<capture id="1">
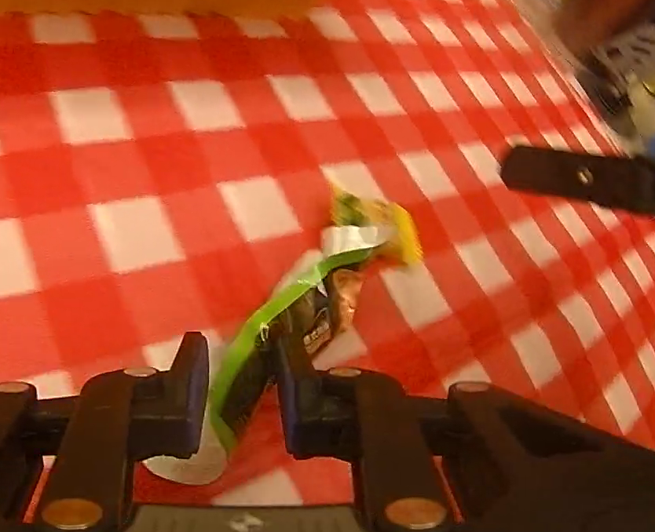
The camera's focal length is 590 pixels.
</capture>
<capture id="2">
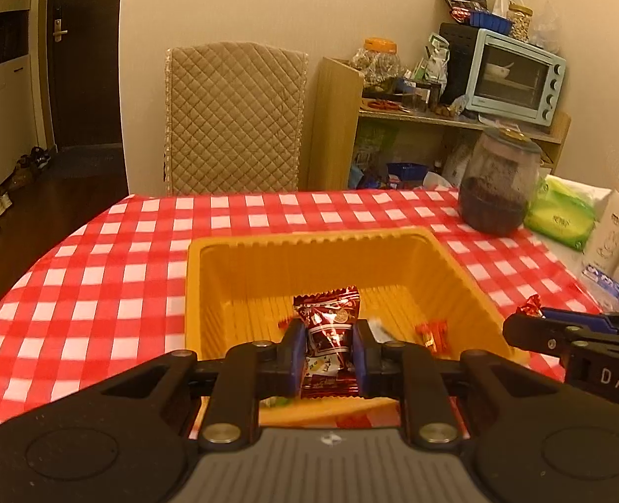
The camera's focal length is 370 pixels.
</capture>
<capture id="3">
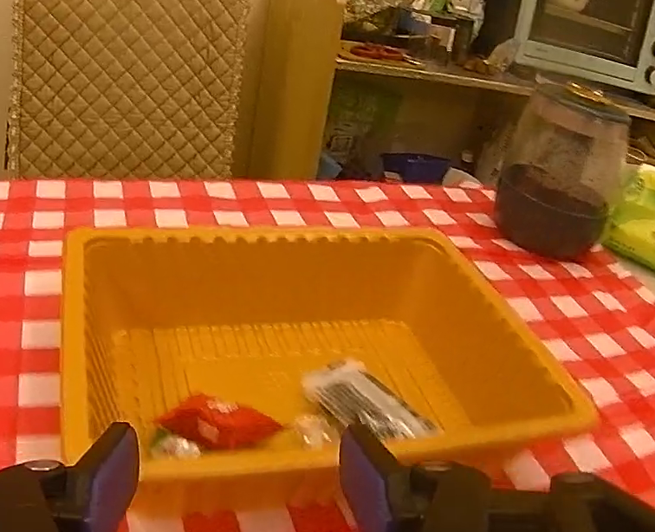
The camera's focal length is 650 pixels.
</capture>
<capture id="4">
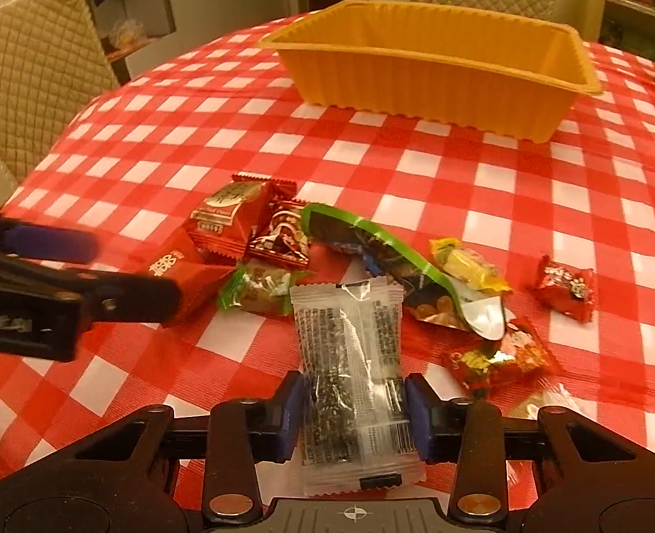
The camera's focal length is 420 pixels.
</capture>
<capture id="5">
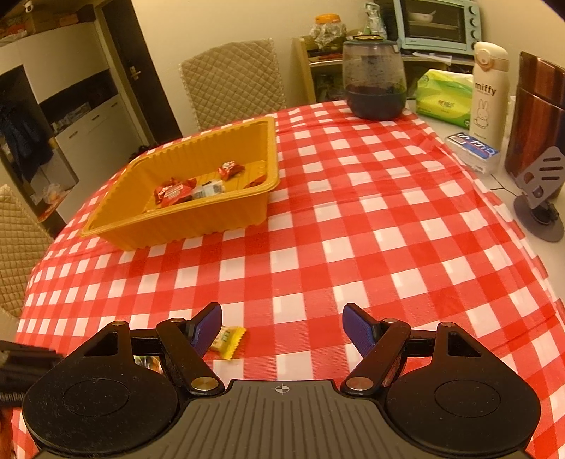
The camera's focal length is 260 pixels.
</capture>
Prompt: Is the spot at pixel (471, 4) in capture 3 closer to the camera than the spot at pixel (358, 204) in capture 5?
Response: No.

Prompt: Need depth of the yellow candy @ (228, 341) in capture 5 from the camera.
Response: Approx. 0.212 m.

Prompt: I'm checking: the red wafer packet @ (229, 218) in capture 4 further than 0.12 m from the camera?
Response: Yes.

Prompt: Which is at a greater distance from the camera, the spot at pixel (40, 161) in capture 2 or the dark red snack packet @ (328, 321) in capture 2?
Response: The spot at pixel (40, 161) in capture 2.

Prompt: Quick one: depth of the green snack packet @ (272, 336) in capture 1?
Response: Approx. 0.145 m.

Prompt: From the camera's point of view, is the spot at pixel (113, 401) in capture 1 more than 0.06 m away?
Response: Yes.

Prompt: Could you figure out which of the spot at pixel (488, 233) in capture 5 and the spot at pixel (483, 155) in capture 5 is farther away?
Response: The spot at pixel (483, 155) in capture 5.

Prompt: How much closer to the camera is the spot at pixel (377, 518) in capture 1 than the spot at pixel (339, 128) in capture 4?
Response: 0.271 m.

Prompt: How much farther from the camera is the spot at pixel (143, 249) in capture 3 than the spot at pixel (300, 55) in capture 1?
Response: 0.107 m.

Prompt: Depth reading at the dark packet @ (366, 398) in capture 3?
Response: Approx. 0.375 m.

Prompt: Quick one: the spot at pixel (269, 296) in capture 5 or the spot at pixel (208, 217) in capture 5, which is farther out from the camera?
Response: The spot at pixel (208, 217) in capture 5.

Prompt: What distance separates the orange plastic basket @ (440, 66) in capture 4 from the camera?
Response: Approx. 0.274 m.

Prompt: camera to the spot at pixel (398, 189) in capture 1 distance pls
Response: Approx. 0.291 m.

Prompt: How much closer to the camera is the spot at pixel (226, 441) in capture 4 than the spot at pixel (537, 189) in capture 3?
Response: 0.541 m.

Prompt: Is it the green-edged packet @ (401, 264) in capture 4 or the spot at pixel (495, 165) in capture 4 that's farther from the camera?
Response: The spot at pixel (495, 165) in capture 4.

